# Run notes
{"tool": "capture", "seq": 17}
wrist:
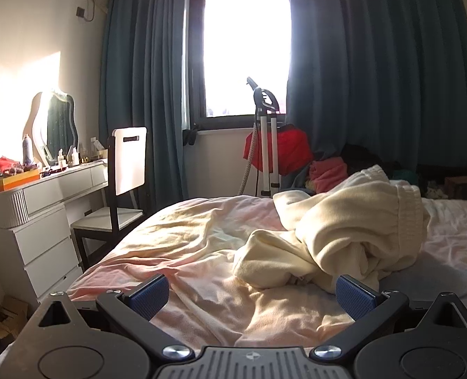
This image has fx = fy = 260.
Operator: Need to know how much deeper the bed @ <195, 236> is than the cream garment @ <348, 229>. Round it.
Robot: 0.21 m
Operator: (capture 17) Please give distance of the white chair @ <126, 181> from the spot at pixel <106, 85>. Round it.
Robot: 1.06 m
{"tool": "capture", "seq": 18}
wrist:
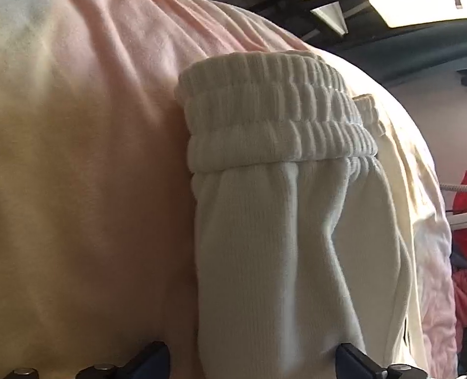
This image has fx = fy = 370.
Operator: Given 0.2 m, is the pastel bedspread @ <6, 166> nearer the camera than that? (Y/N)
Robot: Y
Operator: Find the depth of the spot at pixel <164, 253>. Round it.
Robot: 0.15 m
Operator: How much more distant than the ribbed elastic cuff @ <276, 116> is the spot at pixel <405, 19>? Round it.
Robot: 1.05 m
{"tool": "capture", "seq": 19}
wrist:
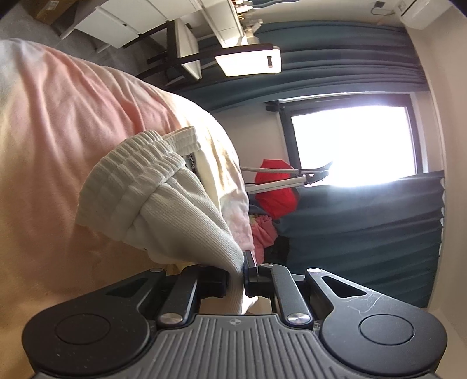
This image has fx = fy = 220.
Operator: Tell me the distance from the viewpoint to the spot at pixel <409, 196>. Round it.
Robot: 1.51 m
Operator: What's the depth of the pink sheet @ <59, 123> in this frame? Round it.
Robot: 0.13 m
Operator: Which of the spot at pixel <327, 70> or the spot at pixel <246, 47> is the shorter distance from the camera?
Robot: the spot at pixel <246, 47>
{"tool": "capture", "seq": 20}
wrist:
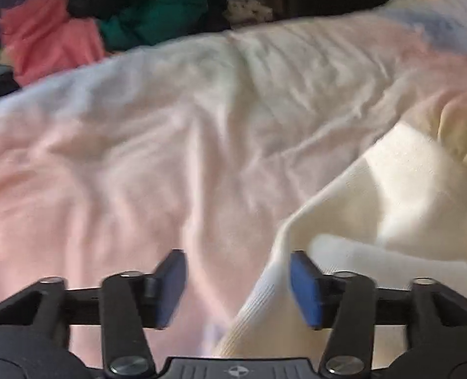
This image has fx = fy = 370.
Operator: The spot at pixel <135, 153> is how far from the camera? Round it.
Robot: 0.30 m
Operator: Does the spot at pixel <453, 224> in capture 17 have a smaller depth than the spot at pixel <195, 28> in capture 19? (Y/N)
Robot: Y
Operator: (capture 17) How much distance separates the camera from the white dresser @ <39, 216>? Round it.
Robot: 0.96 m
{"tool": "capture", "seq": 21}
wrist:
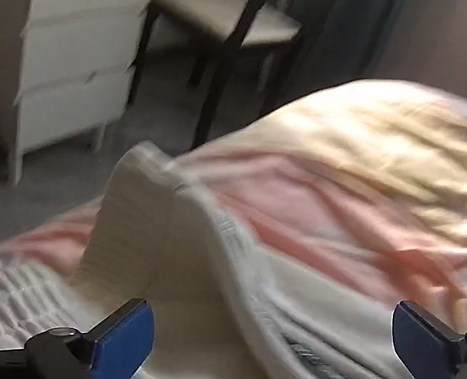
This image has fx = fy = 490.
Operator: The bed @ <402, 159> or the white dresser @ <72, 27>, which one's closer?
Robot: the bed
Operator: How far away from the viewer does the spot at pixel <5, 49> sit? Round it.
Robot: 1.03 m
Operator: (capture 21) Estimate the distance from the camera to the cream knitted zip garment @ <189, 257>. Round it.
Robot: 0.25 m
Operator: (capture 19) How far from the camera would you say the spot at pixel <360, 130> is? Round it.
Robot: 1.68 m
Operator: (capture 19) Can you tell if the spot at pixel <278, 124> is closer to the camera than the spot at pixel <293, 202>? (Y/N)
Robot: N
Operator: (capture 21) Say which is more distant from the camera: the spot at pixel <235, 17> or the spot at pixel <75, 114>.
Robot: the spot at pixel <235, 17>
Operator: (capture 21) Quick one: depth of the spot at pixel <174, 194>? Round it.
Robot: 0.25 m
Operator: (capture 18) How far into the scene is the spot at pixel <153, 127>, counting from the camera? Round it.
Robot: 0.15 m
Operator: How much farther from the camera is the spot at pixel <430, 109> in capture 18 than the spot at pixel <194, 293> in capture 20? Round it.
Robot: 1.39 m
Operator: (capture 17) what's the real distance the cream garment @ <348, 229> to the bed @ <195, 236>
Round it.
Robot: 0.34 m
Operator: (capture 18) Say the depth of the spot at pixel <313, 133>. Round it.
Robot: 0.13 m
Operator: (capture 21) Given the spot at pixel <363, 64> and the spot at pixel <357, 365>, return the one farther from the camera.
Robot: the spot at pixel <363, 64>
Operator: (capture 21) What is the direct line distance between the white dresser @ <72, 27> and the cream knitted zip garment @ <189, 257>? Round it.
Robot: 0.98 m
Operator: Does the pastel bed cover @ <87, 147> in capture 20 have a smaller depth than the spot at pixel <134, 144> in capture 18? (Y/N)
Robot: N
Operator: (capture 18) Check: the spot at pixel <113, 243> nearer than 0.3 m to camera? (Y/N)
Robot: Y
